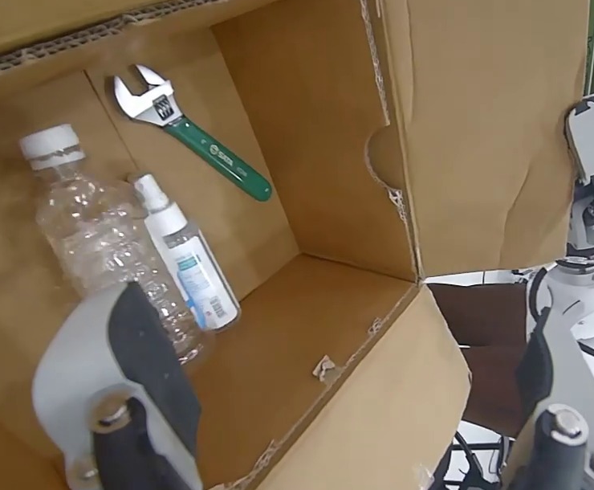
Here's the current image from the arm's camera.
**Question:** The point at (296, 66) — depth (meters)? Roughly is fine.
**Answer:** It's roughly 0.27 m from the lens.

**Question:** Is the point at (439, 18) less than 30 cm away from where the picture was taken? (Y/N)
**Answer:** Y.

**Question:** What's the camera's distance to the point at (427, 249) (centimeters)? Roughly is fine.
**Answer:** 30 cm.

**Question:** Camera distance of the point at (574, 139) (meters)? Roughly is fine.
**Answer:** Roughly 0.24 m.

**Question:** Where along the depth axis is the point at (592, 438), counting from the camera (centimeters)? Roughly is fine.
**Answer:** 7 cm.

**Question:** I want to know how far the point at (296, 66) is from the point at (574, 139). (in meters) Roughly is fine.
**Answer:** The distance is about 0.19 m.

